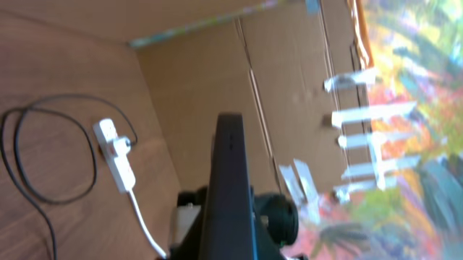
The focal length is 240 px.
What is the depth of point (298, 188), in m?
1.036
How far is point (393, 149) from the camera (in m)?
0.967
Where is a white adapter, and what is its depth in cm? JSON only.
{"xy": [114, 144], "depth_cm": 61.1}
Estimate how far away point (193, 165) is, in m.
1.050
